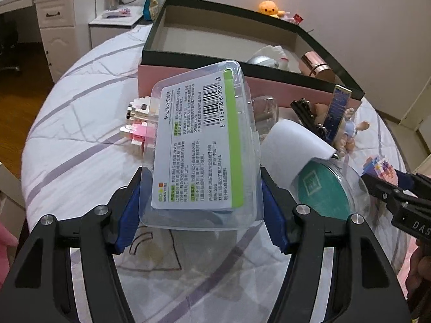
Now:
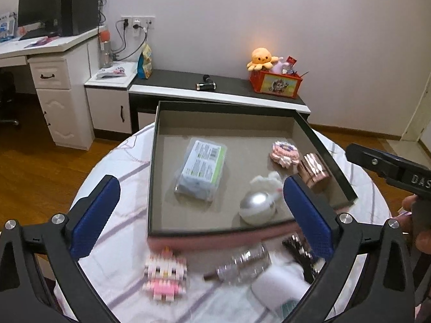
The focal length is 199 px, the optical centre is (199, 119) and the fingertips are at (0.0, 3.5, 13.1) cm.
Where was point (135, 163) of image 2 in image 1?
[137, 41]
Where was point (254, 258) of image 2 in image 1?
[260, 115]
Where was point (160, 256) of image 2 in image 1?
[149, 96]
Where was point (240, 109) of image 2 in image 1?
[243, 13]
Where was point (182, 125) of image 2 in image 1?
[187, 22]
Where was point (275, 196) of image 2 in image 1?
[279, 62]
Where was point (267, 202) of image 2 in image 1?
[271, 61]
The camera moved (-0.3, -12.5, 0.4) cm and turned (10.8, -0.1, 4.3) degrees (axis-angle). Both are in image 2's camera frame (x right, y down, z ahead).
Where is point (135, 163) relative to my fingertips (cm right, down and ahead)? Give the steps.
In image 1: (137, 41)
Lens distortion: too large to triangulate
Depth by eye ≈ 28.9 cm
Right of the camera ≈ -9.9 cm
Down from the camera ≈ 6.8 cm
From the fingertips = (right, down, depth) - fingertips = (-9.9, 6.8, 28.9) - (0.0, 3.5, 13.1) = (-9.9, 3.3, 15.8) cm
Would closing now pinch that exact spot? no
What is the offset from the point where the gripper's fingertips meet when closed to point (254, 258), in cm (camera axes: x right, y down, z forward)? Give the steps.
In image 1: (260, 115)
Lens distortion: too large to triangulate
Depth by eye ≈ 17.3 cm
Right of the camera ≈ 6.0 cm
Down from the camera ≈ 15.3 cm
From the fingertips = (right, down, depth) - fingertips = (6.0, 15.3, 17.3) - (0.0, 3.5, 13.1) = (6.0, 11.8, 4.2) cm
Would closing now pinch that exact spot? no
